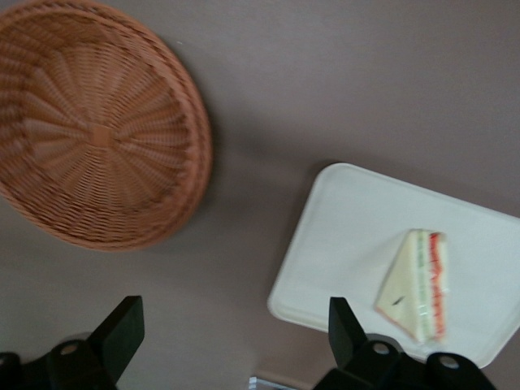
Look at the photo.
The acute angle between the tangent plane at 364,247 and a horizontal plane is 0 deg.
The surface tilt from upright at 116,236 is 34 deg.
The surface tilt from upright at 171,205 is 29 deg.
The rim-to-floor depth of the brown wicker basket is 46mm.
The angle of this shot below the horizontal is 70 deg.
